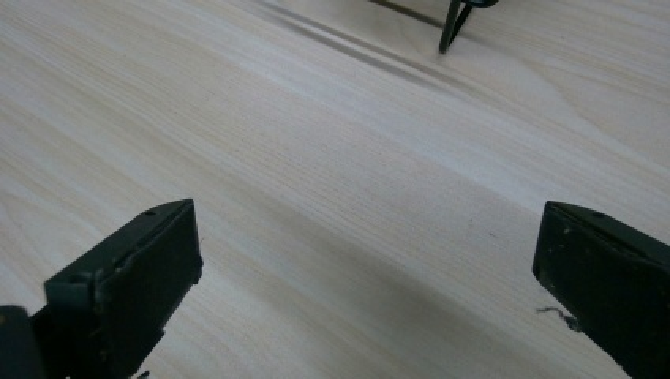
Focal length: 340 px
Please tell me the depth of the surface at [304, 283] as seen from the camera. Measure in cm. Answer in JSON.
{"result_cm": 15.0}
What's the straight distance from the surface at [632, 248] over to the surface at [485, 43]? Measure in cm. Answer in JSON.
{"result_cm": 14.2}
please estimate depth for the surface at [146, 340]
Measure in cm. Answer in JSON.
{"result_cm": 6.8}
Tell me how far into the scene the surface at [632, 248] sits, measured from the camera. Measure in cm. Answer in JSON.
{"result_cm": 6.5}
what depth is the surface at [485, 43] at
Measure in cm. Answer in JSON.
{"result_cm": 17.6}
